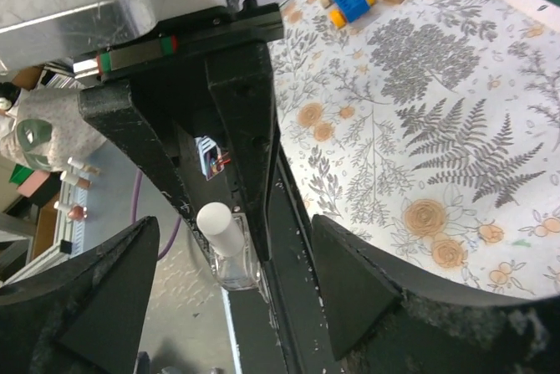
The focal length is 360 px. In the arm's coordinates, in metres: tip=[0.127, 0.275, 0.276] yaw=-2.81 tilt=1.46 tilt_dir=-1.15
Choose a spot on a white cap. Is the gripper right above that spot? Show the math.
White cap: at (216, 223)
Going straight down, the gripper lands at: (416, 318)
Offset right in the picture ≈ -0.009 m
Offset up in the picture ≈ 0.002 m
Picture right, in the arm's axes = (cos(yaw), sin(yaw)) = (cos(-2.81), sin(-2.81)) = (-0.946, -0.326)
Picture up, in the arm's axes = (-sin(yaw), cos(yaw)) = (0.326, -0.946)
Move = offset right * picture right + offset up * picture up = -0.009 * (-0.946, -0.326) + 0.002 * (0.326, -0.946) = (0.009, 0.001) m
Goal = tip + move = (0.127, 0.275) + (0.009, 0.001) = (0.136, 0.276) m
Length of the move = sqrt(0.009^2 + 0.001^2) = 0.009 m
Lined up (within 0.02 m)? 0.009 < 0.02, so yes
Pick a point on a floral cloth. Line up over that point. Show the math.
Floral cloth: at (431, 95)
Going straight down, the gripper lands at: (416, 318)
Offset right in the picture ≈ 0.075 m
Offset up in the picture ≈ 0.231 m
Picture right, in the arm's axes = (cos(yaw), sin(yaw)) = (cos(-2.81), sin(-2.81)) = (-0.946, -0.326)
Picture up, in the arm's axes = (-sin(yaw), cos(yaw)) = (0.326, -0.946)
Move = offset right * picture right + offset up * picture up = 0.075 * (-0.946, -0.326) + 0.231 * (0.326, -0.946) = (0.004, -0.243) m
Goal = tip + move = (0.127, 0.275) + (0.004, -0.243) = (0.131, 0.032) m
Length of the move = sqrt(0.004^2 + (-0.243)^2) = 0.243 m
Already lined up (within 0.02 m)? 0.243 >= 0.02, so no
